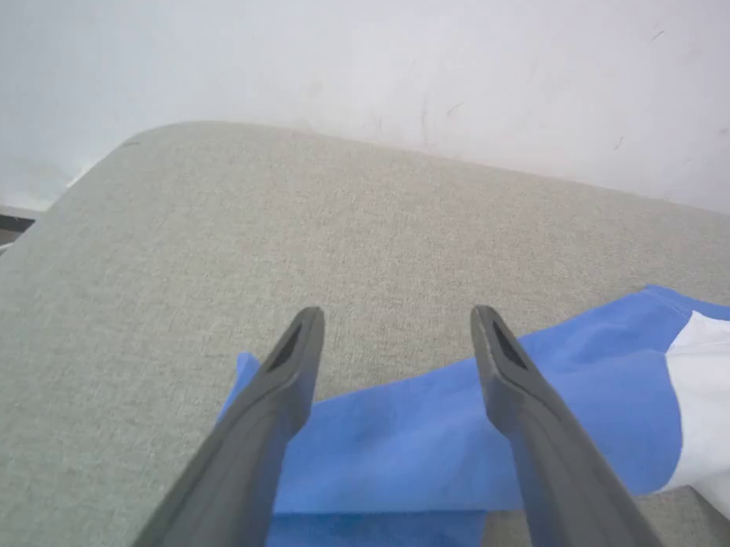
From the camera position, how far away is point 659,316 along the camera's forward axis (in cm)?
23.1

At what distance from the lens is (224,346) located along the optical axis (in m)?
0.218

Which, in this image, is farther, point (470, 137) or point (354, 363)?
point (470, 137)

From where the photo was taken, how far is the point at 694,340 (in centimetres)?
21.9

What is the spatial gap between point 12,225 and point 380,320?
2.961 ft

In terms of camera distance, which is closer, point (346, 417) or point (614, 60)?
point (346, 417)

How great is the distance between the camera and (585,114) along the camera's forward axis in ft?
1.530

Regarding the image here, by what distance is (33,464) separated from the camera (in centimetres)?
17.8

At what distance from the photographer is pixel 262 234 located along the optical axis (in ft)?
0.924

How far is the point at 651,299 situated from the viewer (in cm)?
24.0

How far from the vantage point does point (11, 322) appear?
0.230 meters

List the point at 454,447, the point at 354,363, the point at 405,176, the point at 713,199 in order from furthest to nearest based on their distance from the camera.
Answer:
1. the point at 713,199
2. the point at 405,176
3. the point at 354,363
4. the point at 454,447

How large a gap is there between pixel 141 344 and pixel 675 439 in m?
0.275

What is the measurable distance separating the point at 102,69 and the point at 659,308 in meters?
0.703

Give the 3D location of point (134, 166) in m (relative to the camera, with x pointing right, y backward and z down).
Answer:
(-0.194, -0.348, -0.090)

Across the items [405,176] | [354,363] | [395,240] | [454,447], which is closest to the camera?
[454,447]

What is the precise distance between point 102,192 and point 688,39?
60.4 centimetres

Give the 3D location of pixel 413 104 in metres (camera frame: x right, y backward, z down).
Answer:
(0.065, -0.505, -0.222)

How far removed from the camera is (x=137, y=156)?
0.360 m

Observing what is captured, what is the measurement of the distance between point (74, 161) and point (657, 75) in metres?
0.868

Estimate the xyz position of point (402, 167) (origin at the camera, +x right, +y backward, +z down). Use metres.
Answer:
(0.036, -0.364, -0.100)

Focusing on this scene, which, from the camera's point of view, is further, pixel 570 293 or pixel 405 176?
pixel 405 176

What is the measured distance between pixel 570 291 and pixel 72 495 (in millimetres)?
295
